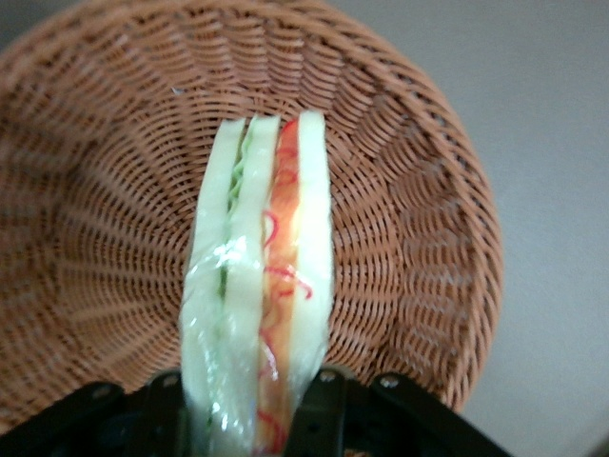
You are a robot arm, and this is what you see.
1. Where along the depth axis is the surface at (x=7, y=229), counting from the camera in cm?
Around 20.5 centimeters.
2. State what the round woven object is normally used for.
Holding or carrying items
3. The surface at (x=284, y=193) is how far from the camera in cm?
Around 12.8 centimeters.
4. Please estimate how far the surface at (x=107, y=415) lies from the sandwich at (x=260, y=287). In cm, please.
Around 5.6 centimeters.
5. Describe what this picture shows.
A black gripper is at a clear-wrapped sandwich with white bread, a green filling and an orange-red filling, over a round brown woven basket on a plain grey surface.
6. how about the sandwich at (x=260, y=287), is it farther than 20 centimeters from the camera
No.
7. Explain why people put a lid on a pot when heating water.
A lid traps heat and steam, so the water boils faster.
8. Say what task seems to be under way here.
The gripper seems to be placing the wrapped food into the round woven container or picking it up from there.
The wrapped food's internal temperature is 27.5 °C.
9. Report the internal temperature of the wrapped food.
The wrapped food's internal temperature is 27.5 °C.
